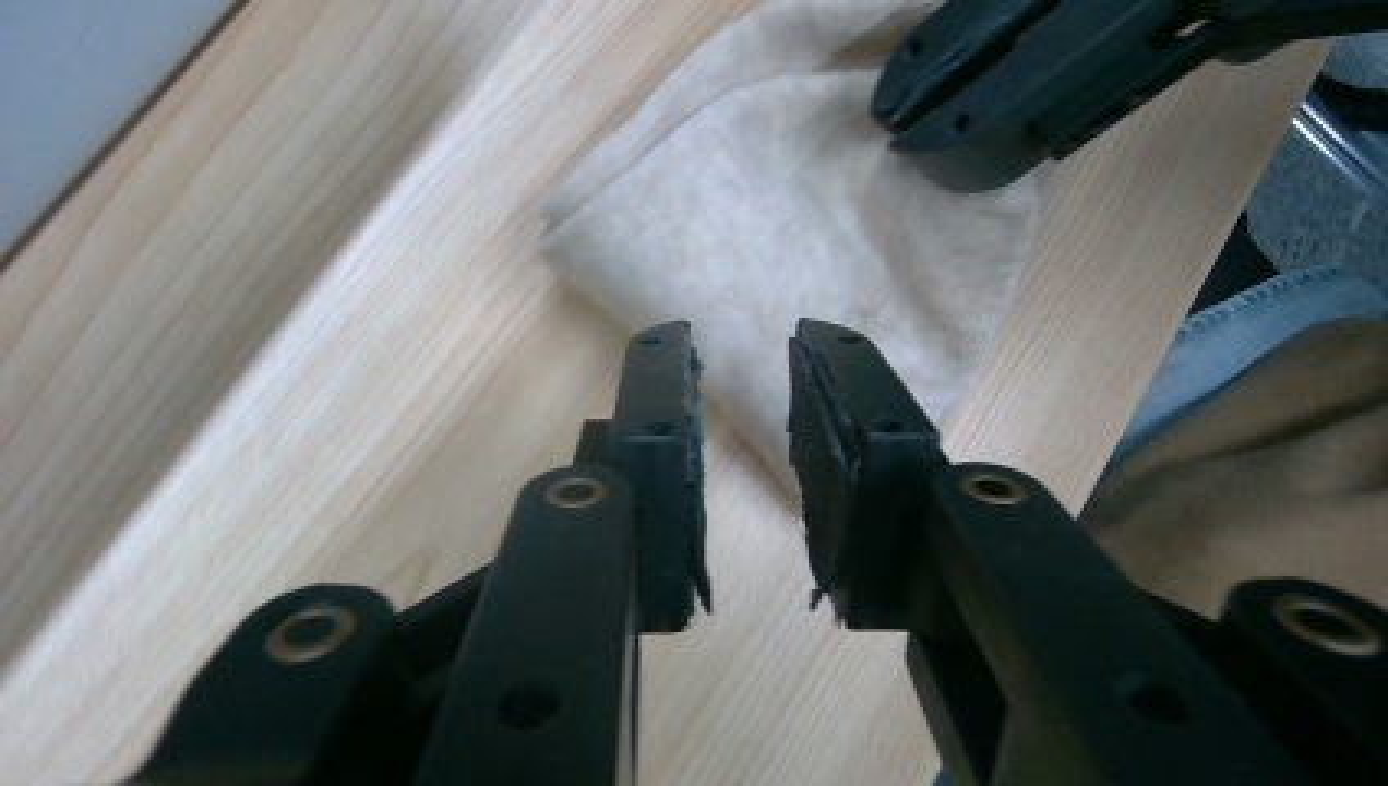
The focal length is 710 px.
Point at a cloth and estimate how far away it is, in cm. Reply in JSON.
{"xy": [744, 221], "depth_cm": 13.3}
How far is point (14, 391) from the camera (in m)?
0.133
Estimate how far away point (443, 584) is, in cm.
14.6
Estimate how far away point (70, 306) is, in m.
0.136
